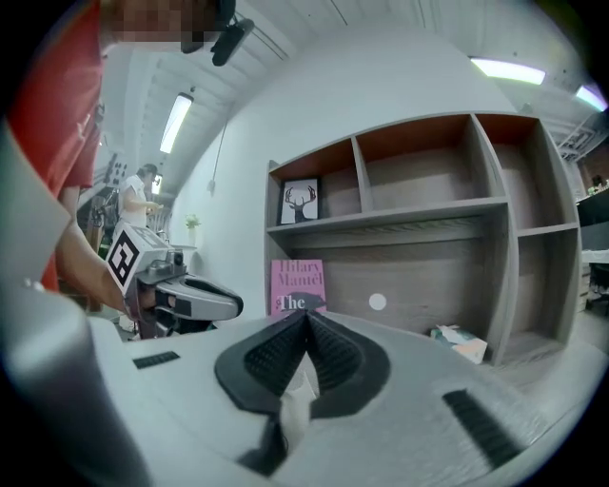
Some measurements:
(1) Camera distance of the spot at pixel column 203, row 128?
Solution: I'd say 68.9 inches.
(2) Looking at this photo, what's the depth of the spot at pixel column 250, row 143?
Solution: Roughly 35.1 inches.
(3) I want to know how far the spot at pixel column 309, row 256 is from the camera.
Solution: Somewhere near 20.3 inches.
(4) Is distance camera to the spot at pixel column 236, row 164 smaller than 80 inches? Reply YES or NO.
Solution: YES.
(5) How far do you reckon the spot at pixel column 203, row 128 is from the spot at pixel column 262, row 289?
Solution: It's about 111.7 inches.
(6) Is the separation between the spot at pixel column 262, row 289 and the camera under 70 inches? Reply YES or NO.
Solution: YES.
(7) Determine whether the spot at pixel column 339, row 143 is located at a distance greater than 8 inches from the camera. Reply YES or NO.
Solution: YES.
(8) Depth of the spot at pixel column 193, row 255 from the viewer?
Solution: The camera is 56.7 inches from the spot at pixel column 193, row 255.
